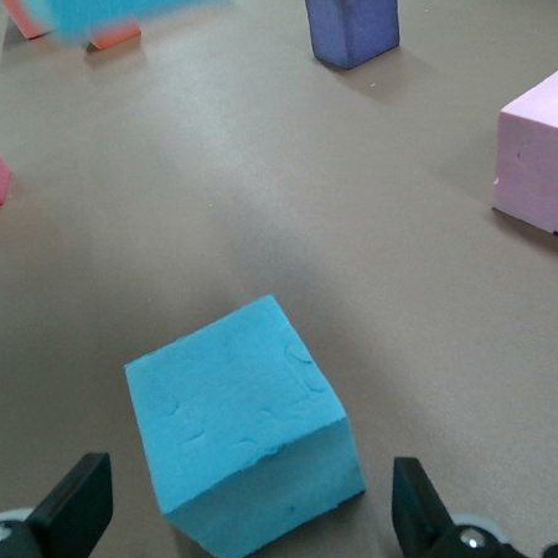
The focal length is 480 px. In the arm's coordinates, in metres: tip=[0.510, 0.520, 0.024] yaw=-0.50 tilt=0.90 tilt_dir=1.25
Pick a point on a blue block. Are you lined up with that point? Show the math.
Blue block: at (352, 24)
Spot straight below the gripper: (256, 466)
Error right in the picture ~ 0.077 m
Error up in the picture ~ 0.381 m
Picture right, in the arm's axes = (cos(yaw), sin(yaw)) = (cos(-0.50), sin(-0.50)) = (0.878, -0.479)
Picture up, in the arm's axes = (-sin(yaw), cos(yaw)) = (0.479, 0.878)
Move = error right * picture right + error up * picture up = 0.077 * (0.878, -0.479) + 0.381 * (0.479, 0.878) = (0.250, 0.298) m
Target = tip + move = (0.510, 0.520) + (0.250, 0.298) = (0.760, 0.818) m
Length of the move = sqrt(0.250**2 + 0.298**2) = 0.389 m
Lined up (within 0.02 m)? 0.389 >= 0.02, so no
